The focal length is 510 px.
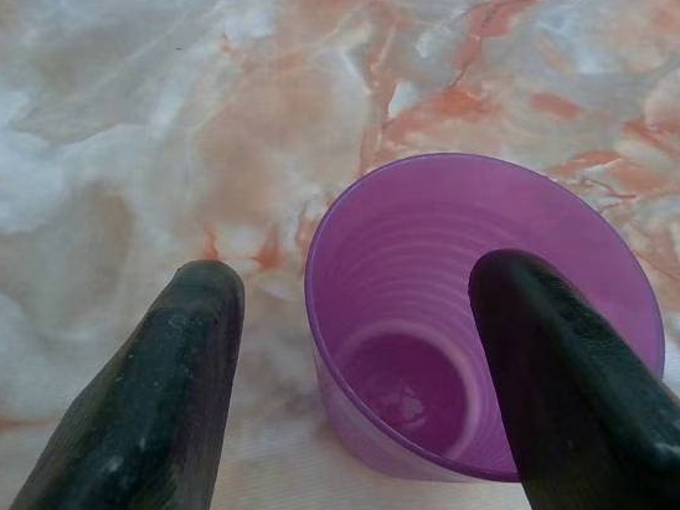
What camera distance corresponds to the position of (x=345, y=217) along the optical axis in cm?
12.0

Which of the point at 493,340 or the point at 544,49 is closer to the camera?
the point at 493,340

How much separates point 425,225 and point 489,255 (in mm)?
36

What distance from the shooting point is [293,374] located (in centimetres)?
18.0

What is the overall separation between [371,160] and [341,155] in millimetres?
14

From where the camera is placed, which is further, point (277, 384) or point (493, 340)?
point (277, 384)

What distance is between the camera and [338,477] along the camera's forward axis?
0.535 ft

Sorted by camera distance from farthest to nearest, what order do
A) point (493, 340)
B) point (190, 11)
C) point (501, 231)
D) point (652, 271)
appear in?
point (190, 11), point (652, 271), point (501, 231), point (493, 340)

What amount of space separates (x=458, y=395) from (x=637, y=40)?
10.41 inches

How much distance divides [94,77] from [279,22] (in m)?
0.107

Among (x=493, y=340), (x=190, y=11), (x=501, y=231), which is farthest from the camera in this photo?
(x=190, y=11)

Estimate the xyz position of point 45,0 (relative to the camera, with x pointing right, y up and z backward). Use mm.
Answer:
(-170, 147, -283)

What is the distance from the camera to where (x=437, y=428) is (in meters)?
0.175

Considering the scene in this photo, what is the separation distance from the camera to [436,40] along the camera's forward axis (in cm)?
29.3

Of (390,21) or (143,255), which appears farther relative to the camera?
(390,21)

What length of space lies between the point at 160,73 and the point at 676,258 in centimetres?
26.2

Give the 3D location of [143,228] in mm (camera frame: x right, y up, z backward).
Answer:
(-82, 11, -206)

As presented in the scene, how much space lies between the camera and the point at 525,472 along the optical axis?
0.083m

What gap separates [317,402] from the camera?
175 mm

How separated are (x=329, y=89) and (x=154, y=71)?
3.61 inches

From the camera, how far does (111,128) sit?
234mm

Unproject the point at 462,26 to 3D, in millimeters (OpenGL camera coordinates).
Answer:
(73, 137, -302)

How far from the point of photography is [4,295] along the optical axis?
185mm
